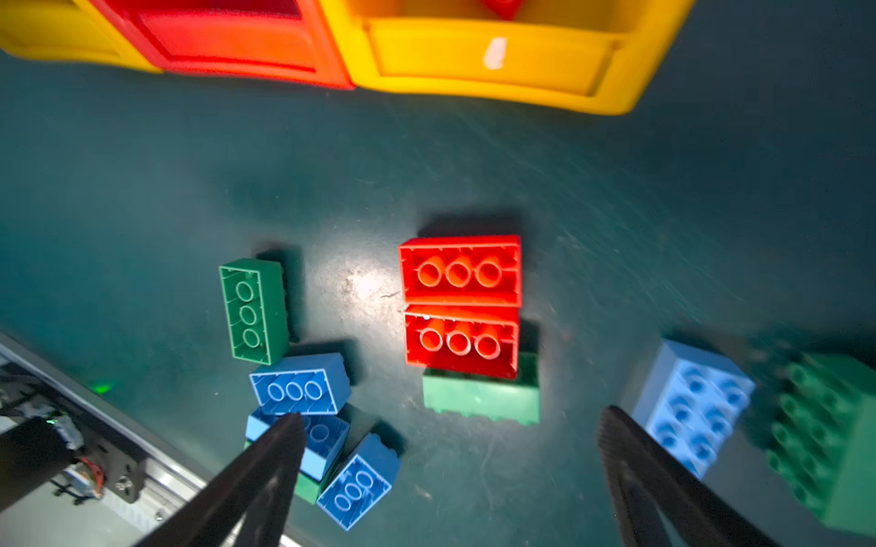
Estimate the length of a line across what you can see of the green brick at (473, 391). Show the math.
Actual size ≈ 6.4 cm
Edges: (423, 395), (539, 387)
Size in pixels = √((539 - 423)² + (395 - 387)²) = 116 px
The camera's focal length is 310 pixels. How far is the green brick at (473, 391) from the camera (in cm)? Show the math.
Depth = focal length · actual size / size in pixels = 310 · 6.4 / 116 = 17.1 cm
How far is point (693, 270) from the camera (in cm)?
15.5
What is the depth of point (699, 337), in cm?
16.1
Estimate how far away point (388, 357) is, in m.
0.214
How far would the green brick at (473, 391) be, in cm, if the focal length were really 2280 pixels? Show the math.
Depth = focal length · actual size / size in pixels = 2280 · 6.4 / 116 = 125.8 cm
